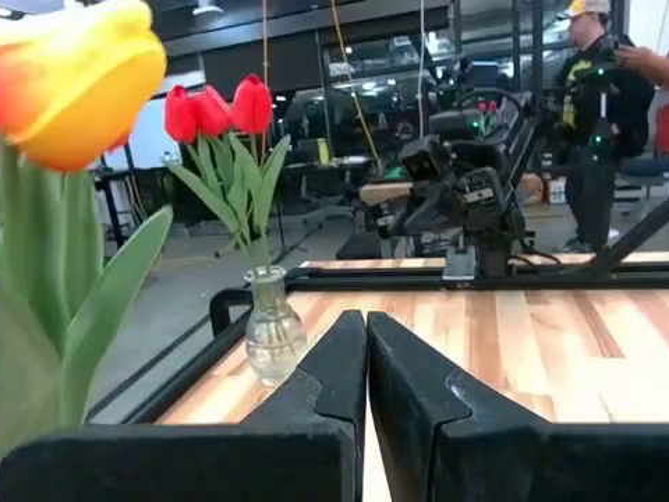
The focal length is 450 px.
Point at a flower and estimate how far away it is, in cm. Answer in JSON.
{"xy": [251, 95], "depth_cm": 40.1}
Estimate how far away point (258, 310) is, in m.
0.524
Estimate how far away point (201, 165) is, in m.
0.439
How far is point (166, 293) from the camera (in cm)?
369.6
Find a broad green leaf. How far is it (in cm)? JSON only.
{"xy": [13, 354], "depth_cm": 10.7}
